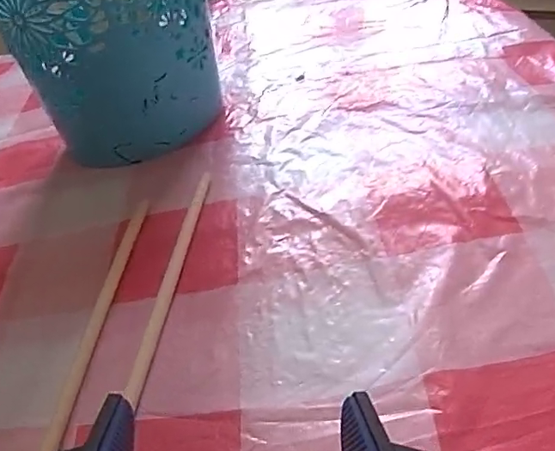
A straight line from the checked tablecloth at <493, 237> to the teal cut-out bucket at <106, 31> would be 0.194 m long.
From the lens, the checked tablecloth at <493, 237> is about 0.195 m away.
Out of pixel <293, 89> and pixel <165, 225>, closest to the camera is pixel <165, 225>.
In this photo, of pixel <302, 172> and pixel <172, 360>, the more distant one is pixel <302, 172>.
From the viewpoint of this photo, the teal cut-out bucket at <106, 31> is 0.232 m away.
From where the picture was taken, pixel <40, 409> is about 0.168 m away.
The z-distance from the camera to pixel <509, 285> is 0.175 m.
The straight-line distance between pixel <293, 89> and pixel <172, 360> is 0.194 m.
